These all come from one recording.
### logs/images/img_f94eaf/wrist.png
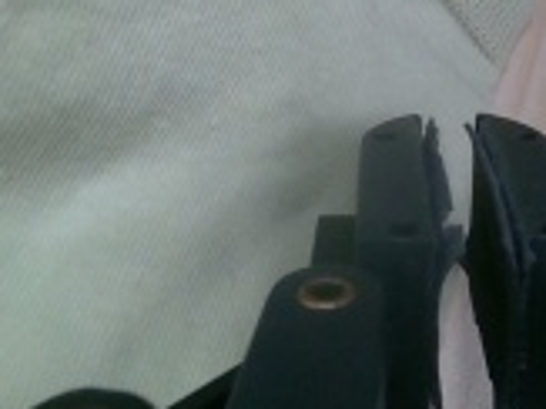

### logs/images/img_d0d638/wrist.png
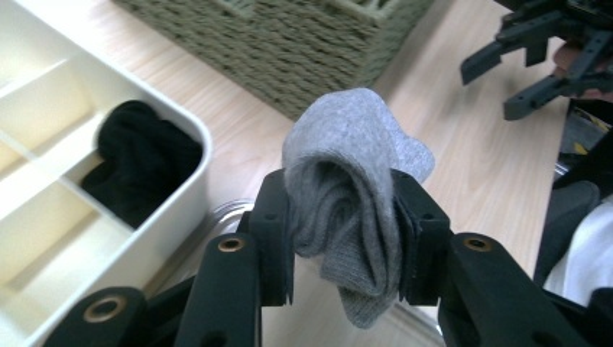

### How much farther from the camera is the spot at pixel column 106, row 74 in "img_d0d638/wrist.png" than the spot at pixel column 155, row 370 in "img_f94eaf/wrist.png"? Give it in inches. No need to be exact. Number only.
3

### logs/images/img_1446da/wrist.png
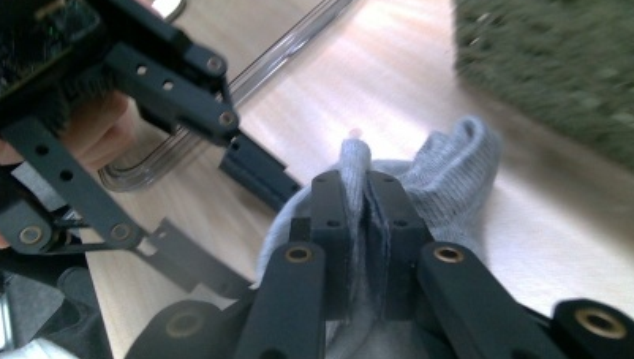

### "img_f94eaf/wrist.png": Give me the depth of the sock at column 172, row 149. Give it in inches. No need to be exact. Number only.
4

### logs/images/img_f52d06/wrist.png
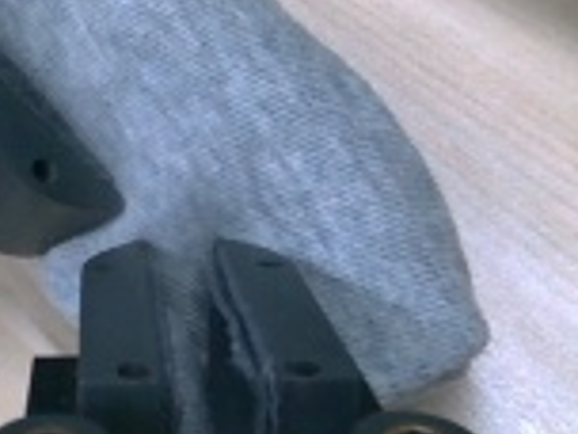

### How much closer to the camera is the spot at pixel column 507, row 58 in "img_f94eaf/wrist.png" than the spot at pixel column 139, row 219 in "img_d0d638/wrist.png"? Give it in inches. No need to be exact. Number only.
1

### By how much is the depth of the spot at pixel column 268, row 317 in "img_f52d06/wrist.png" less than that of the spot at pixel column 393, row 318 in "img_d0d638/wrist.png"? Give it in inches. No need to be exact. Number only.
5

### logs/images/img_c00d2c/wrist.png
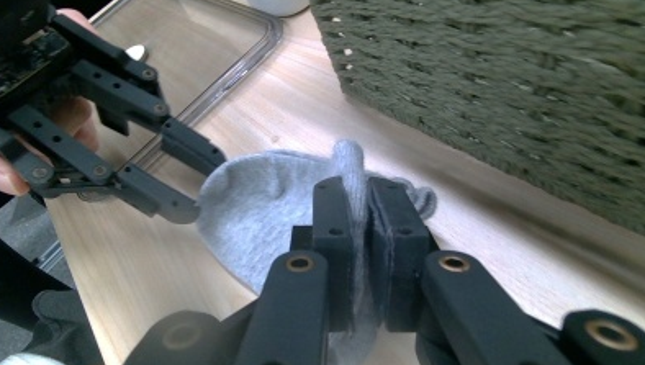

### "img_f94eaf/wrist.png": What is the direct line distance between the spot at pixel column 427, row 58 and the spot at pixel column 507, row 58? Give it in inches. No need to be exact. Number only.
1

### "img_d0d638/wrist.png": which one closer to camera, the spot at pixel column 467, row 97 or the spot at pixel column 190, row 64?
spot at pixel column 190, row 64

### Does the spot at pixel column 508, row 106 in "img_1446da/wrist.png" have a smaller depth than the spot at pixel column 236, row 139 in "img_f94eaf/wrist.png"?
No

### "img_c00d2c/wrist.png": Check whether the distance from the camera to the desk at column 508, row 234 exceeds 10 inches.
No

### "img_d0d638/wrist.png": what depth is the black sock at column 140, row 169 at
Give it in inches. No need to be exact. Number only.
6

